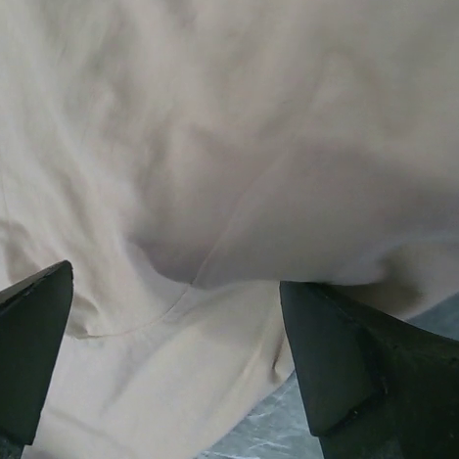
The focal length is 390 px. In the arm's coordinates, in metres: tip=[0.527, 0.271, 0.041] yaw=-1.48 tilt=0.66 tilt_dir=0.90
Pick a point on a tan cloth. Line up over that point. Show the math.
Tan cloth: pixel (206, 146)
Where the gripper would land: (194, 252)
Offset right in the image ≈ 0.005 m
Offset up in the image ≈ 0.046 m
Image right, in the arm's axes = (cos(yaw), sin(yaw)) = (cos(-1.48), sin(-1.48)) = (0.091, -0.996)
Image up, in the arm's axes = (-sin(yaw), cos(yaw)) = (0.996, 0.091)
Move = offset right × image right + offset up × image up = 0.005 × (0.091, -0.996) + 0.046 × (0.996, 0.091) = (0.046, -0.001) m
Target = tip + move = (0.527, 0.271) + (0.046, -0.001) = (0.573, 0.270) m
Distance to move = √(0.046² + (-0.001)²) = 0.046 m
Lined up already (within 0.02 m)? 0.046 ≥ 0.02, so no
